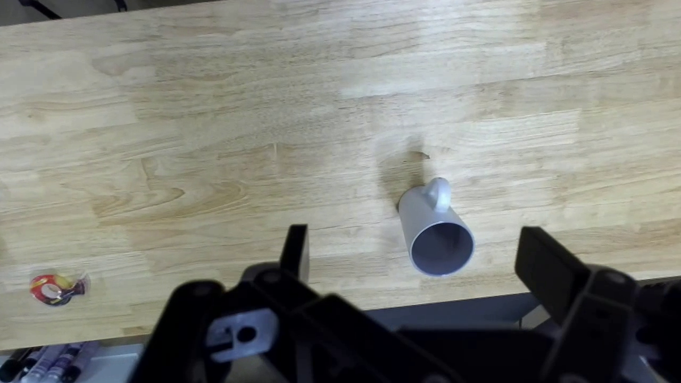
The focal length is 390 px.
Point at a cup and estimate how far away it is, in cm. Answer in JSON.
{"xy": [417, 209], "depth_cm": 53.3}
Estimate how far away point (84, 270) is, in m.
0.642
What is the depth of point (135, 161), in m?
0.567
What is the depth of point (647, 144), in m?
0.587
